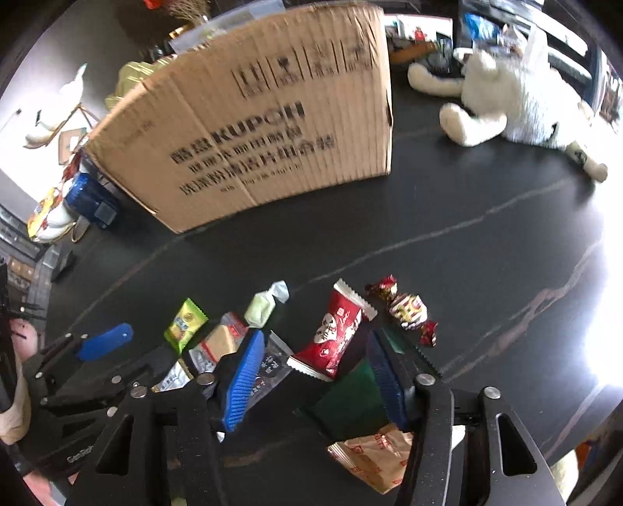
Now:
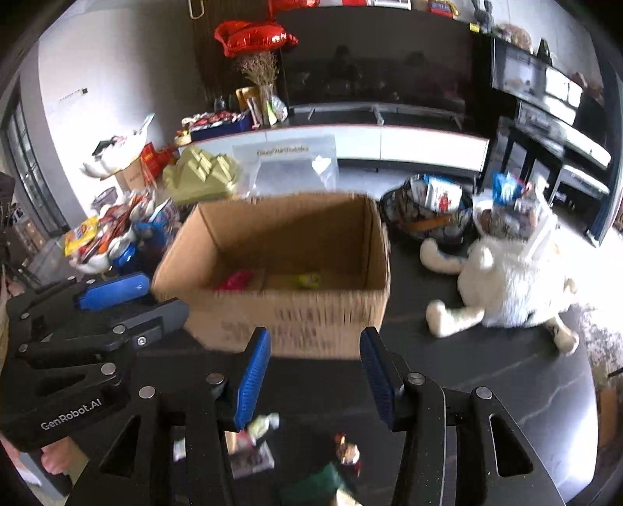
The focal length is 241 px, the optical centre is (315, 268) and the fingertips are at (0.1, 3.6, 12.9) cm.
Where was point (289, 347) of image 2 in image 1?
[274, 171]
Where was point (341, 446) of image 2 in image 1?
[393, 297]
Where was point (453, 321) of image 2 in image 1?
[475, 123]
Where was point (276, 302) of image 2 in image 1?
[229, 54]
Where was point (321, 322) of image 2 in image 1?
[305, 77]
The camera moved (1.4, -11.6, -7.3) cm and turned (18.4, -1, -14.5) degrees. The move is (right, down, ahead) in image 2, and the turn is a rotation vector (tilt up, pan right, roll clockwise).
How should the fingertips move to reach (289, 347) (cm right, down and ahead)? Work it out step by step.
Same point in image 1: (274, 171)
Lens distortion: too large to triangulate
Depth ≈ 27.4 cm
Right of the camera ≈ -3.1 cm
Down from the camera ≈ 9.5 cm
Offset = (right, down, depth) - fingertips = (-3.1, 9.5, 27.4) - (0.1, 3.6, 12.9) = (-3.2, 5.9, 14.5) cm
Would the fingertips close on that exact spot? no
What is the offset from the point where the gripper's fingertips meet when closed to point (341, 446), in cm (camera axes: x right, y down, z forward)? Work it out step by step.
Same point in image 1: (393, 297)
Lens distortion: too large to triangulate
Depth ≈ 20.9 cm
Right of the camera ≈ 2.8 cm
Down from the camera ≈ 19.6 cm
Offset = (right, down, depth) - fingertips = (2.8, 19.6, 20.9) - (0.1, 3.6, 12.9) = (2.7, 16.0, 8.0) cm
Would the fingertips close on that exact spot? no
